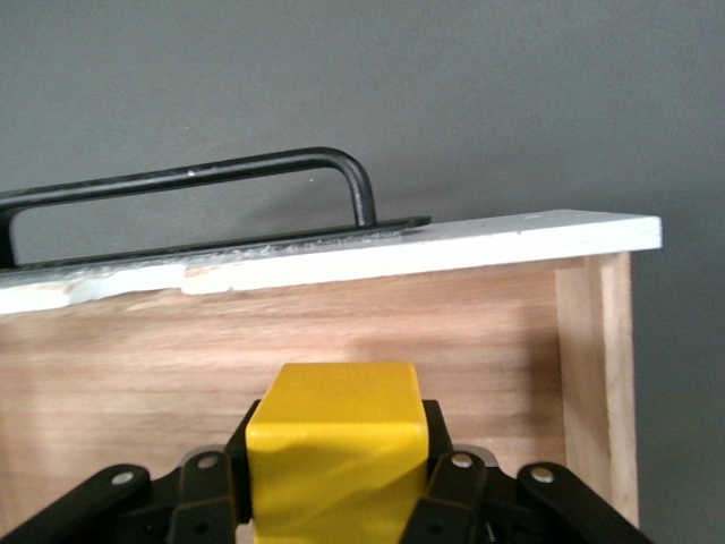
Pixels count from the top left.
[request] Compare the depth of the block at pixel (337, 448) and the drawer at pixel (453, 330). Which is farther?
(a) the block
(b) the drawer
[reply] (b) the drawer
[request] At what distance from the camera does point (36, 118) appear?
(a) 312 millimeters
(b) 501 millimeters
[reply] (a) 312 millimeters
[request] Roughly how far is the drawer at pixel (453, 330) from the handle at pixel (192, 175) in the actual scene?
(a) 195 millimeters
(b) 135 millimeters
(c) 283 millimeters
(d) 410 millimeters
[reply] (b) 135 millimeters
